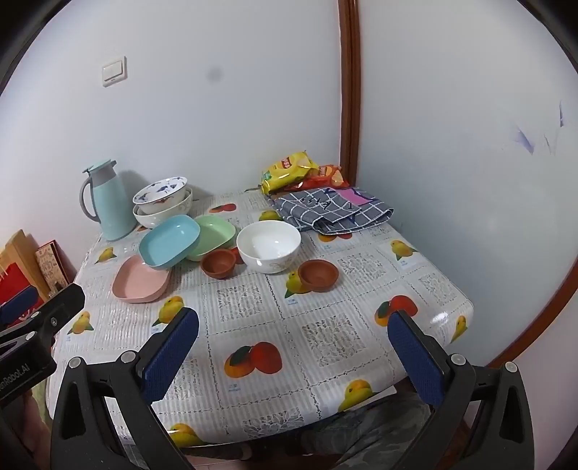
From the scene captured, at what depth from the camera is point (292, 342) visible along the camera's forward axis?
1.014ft

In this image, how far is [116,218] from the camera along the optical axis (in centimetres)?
50.4

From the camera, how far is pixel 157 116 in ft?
1.67

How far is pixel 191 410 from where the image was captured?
214mm

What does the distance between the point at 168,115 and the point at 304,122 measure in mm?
466

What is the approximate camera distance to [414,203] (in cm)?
58.3

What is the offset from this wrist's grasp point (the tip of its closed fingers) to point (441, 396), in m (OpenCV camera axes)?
(0.052, 0.017, -0.077)

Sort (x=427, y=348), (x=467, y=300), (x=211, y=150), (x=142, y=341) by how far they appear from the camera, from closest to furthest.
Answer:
(x=427, y=348)
(x=142, y=341)
(x=467, y=300)
(x=211, y=150)

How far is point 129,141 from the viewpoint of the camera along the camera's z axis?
1.664 feet

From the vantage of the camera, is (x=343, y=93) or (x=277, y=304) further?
(x=343, y=93)

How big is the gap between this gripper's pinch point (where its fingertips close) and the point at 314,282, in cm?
26.6

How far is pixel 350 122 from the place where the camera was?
0.72 m

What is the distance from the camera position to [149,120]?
19.76 inches

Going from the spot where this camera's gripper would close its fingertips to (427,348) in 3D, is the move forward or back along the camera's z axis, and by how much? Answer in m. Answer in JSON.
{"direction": "back", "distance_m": 0.057}

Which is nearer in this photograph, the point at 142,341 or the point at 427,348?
the point at 427,348

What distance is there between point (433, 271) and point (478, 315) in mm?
218

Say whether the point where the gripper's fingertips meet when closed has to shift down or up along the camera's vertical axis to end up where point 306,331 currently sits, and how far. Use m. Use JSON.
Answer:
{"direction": "down", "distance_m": 0.093}

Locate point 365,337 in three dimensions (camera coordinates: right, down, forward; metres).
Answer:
(0.110, 0.139, 0.310)

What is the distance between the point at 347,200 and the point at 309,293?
310 millimetres

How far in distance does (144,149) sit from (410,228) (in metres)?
0.88

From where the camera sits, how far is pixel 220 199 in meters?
0.69

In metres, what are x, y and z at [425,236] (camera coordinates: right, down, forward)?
(0.385, -0.030, 0.570)

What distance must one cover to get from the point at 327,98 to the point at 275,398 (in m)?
0.87

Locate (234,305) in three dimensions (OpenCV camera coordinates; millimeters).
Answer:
(-101, 101, 365)

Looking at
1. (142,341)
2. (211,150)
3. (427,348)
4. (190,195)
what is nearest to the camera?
(427,348)

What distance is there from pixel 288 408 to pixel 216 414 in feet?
0.31

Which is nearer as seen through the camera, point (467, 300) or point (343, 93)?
point (467, 300)
